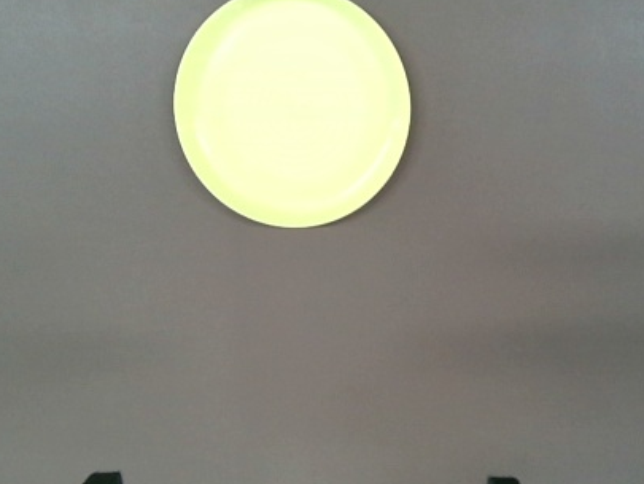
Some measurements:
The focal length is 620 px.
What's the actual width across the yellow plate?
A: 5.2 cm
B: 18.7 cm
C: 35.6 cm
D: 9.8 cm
B
